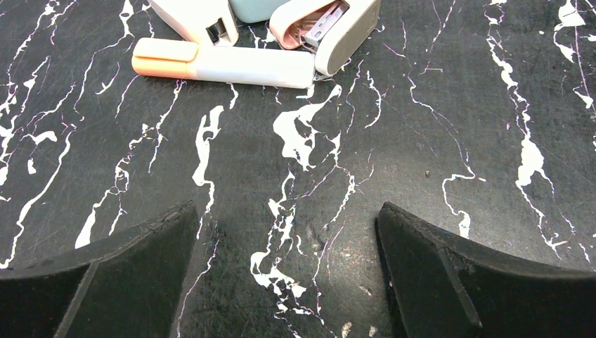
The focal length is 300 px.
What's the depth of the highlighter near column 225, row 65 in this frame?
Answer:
7.2 in
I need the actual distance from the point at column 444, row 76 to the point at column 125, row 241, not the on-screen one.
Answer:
7.3 in
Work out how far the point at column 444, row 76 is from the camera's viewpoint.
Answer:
7.1 in
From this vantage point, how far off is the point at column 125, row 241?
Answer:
3.6 in
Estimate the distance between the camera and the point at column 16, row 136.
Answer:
7.6 in
